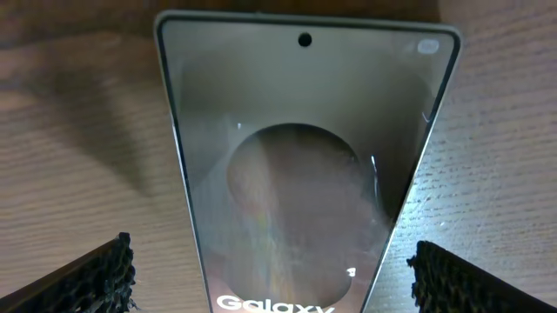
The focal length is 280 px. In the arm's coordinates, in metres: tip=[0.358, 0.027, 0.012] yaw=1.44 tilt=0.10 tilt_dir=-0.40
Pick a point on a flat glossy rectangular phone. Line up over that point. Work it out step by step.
Flat glossy rectangular phone: pixel (304, 174)
Where the gripper would land: (279, 222)
Gap right in the image ≈ 0.009 m
Gap up in the image ≈ 0.023 m
Image right, in the arm's axes = (cos(yaw), sin(yaw)) = (cos(1.44), sin(1.44)) = (0.130, 0.991)
Image up, in the arm's axes = (-sin(yaw), cos(yaw)) = (-0.991, 0.130)
Move = gap right · image right + gap up · image up = 0.009 · (0.130, 0.991) + 0.023 · (-0.991, 0.130) = (-0.022, 0.012) m
Target = tip + move = (0.358, 0.027) + (-0.022, 0.012) = (0.336, 0.039) m
Length of the move = √((-0.022)² + 0.012²) = 0.025 m
Lined up to begin with (within 0.02 m)? 0.025 ≥ 0.02, so no
